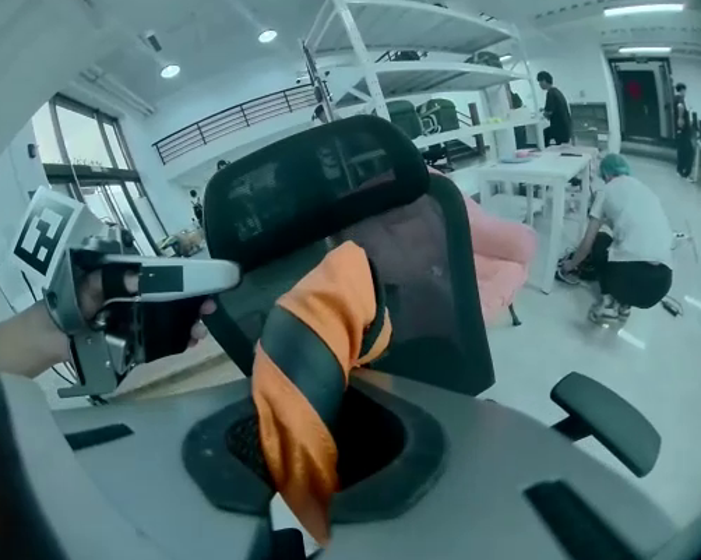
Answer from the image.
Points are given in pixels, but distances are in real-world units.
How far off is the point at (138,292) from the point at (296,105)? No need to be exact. 333 inches.
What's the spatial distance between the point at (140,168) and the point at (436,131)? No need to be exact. 294 inches.
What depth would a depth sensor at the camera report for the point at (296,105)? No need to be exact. 227 inches.
